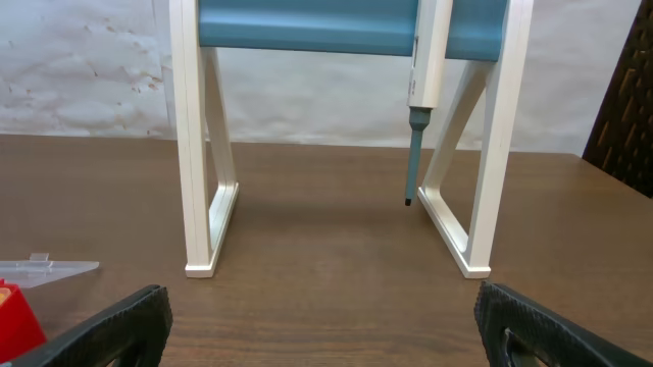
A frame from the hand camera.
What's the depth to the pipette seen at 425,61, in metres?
0.265 metres
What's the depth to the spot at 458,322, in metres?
0.307 metres
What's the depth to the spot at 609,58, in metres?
0.617 metres
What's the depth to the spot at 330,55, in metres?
0.576 metres
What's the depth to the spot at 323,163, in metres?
0.573 metres
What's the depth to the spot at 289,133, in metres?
0.633 metres
